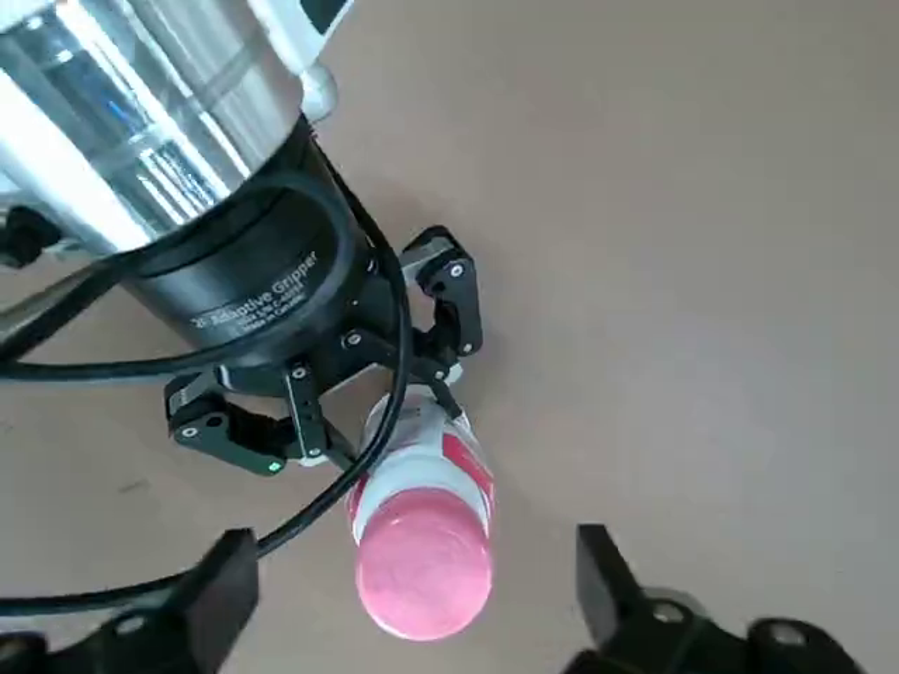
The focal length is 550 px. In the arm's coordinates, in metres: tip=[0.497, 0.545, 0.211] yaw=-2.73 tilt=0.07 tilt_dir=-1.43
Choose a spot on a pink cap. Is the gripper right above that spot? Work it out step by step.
Pink cap: pixel (424, 569)
Spot straight below the gripper: (421, 529)
Offset right in the picture ~ 0.001 m
Offset up in the picture ~ -0.011 m
Picture right, in the arm's axes = (cos(yaw), sin(yaw)) = (cos(-2.73), sin(-2.73)) = (-0.916, -0.400)
Picture up, in the arm's axes = (-sin(yaw), cos(yaw)) = (0.400, -0.916)
Move = offset right * picture right + offset up * picture up = 0.001 * (-0.916, -0.400) + (-0.011) * (0.400, -0.916) = (-0.005, 0.010) m
New position = tip + move = (0.497, 0.545) + (-0.005, 0.010) = (0.492, 0.555) m
Length of the move = sqrt((-0.005)**2 + 0.010**2) = 0.011 m
Lined up (within 0.02 m)? 0.011 < 0.02, so yes
